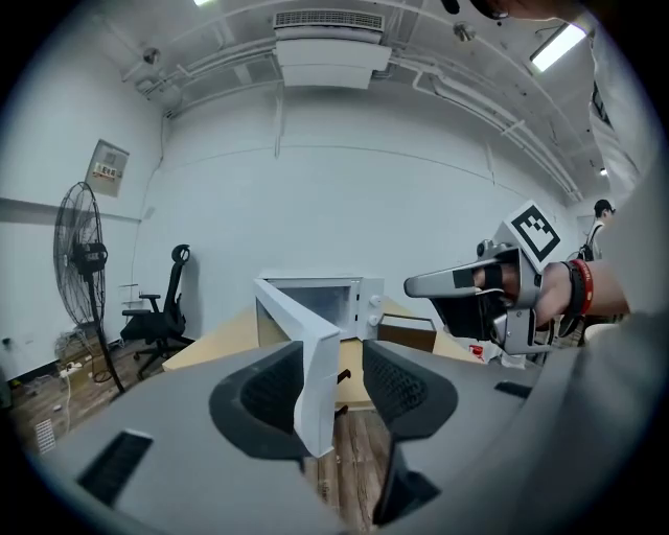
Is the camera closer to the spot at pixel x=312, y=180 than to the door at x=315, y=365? no
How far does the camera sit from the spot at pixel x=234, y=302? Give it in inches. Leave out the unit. 55.7
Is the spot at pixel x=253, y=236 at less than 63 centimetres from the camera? no
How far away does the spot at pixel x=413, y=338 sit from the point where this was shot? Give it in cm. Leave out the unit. 49.6
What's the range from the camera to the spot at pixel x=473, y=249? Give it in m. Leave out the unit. 1.472
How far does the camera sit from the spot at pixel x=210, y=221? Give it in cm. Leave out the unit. 137.7
